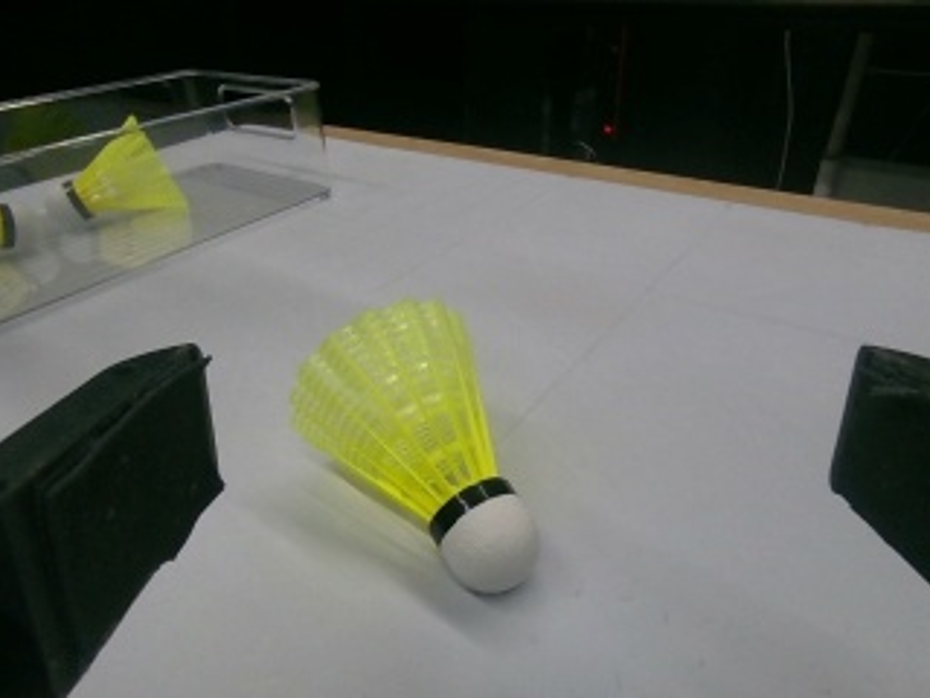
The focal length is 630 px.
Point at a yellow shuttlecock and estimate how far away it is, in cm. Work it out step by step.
Pixel: (387, 405)
Opposite edges: (359, 319), (447, 569)
Span in pixels = √((447 − 359)² + (569 − 319)²) = 265 px
Real span ≈ 7.4 cm
Depth = focal length × real span / span in pixels = 630 × 7.4 / 265 = 17.6 cm
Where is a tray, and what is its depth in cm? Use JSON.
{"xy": [27, 196], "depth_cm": 29.5}
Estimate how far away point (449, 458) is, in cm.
17.5
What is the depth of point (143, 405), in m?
0.071
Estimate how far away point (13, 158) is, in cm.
27.8
